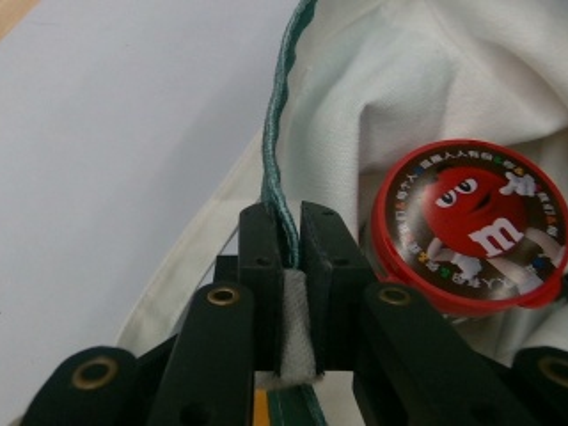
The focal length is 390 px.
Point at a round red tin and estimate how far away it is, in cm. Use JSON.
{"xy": [473, 233], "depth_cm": 13.0}
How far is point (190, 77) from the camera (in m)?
0.276
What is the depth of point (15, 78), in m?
0.304
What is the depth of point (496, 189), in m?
0.135
